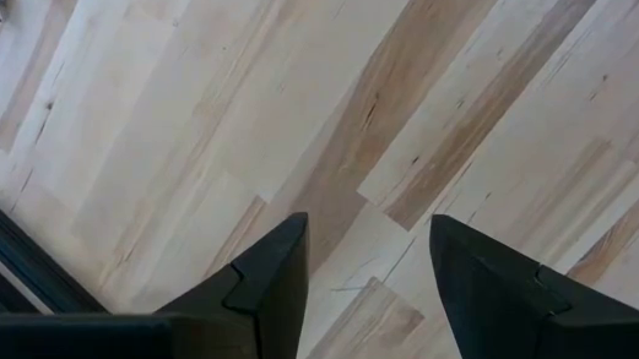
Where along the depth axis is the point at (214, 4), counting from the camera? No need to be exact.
Roughly 28 centimeters
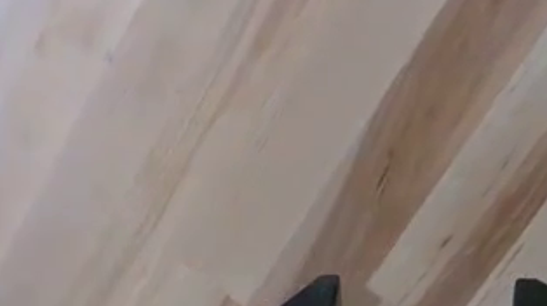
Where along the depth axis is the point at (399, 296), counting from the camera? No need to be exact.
Roughly 26 centimeters
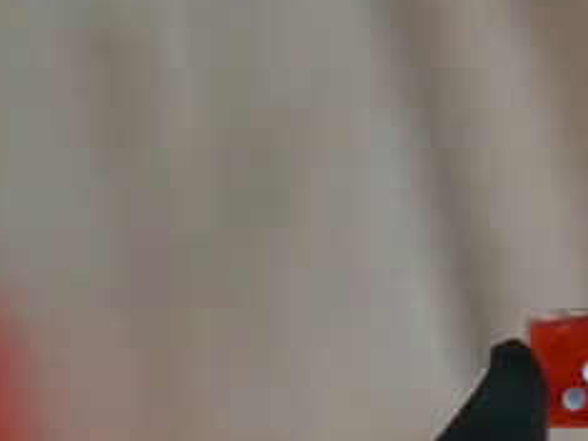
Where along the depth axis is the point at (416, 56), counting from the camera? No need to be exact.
Roughly 29 centimeters
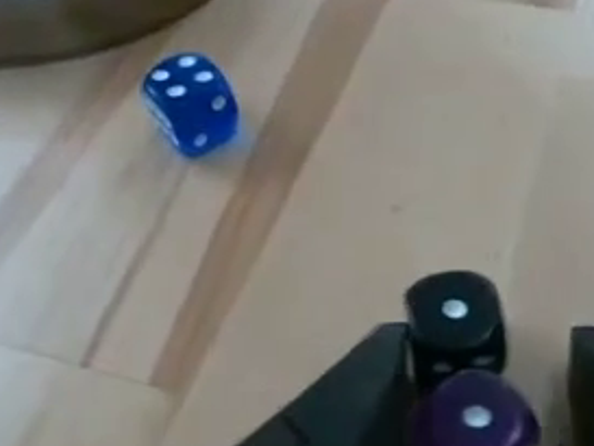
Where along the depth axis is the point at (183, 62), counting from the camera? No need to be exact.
Roughly 14 centimeters
